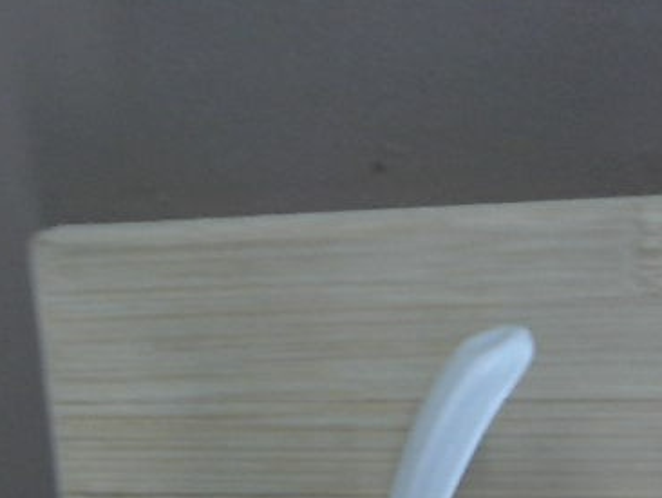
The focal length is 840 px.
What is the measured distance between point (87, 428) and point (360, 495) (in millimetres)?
67

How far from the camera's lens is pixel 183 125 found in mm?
203

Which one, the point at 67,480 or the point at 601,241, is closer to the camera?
the point at 601,241

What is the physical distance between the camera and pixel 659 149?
191mm

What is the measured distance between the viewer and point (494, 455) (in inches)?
7.46

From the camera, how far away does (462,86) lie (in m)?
0.194

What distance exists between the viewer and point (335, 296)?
7.44 inches

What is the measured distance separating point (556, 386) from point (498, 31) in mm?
80

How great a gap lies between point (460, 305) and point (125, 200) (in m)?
0.086

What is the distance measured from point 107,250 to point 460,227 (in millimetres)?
81

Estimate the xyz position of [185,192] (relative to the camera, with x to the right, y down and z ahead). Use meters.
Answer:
(-0.036, -0.014, 0.206)

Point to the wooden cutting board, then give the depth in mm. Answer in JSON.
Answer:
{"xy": [592, 321], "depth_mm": 183}

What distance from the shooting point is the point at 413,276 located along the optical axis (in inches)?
7.32

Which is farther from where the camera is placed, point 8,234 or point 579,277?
point 8,234

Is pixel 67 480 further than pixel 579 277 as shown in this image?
Yes

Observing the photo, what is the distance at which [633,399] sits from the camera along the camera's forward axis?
18.4 centimetres

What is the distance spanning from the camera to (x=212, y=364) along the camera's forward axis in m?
0.195

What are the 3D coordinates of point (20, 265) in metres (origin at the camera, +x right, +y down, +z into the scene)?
(-0.080, 0.004, 0.214)
